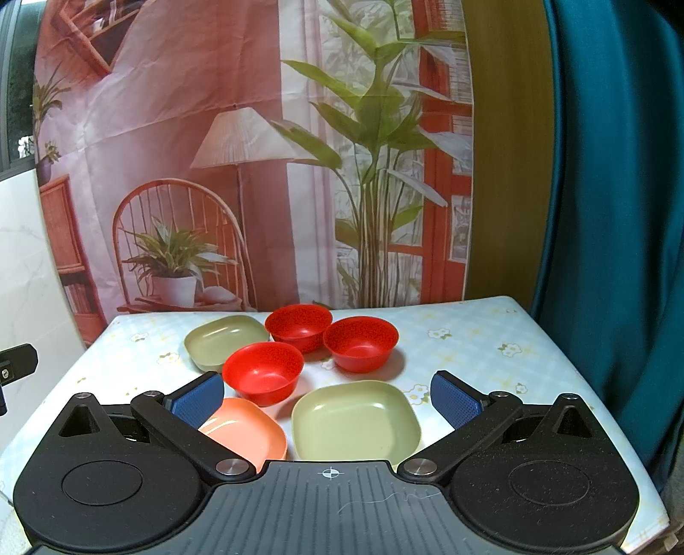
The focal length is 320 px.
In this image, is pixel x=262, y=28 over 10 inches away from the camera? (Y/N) Y
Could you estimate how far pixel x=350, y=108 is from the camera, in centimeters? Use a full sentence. Seen from the camera, pixel x=350, y=108 lies at a depth of 55.7 centimeters.
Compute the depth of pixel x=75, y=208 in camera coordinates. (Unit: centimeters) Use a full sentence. The distance from the camera to pixel x=75, y=208 is 68.2 centimeters.
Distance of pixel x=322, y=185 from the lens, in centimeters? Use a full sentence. The camera is separated from pixel x=322, y=185 by 64.0 centimeters.
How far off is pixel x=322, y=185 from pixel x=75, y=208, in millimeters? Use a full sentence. In the real scene, pixel x=75, y=208 and pixel x=322, y=185 are separated by 733 millimeters, point to point.
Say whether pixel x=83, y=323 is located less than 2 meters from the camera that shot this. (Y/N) Y
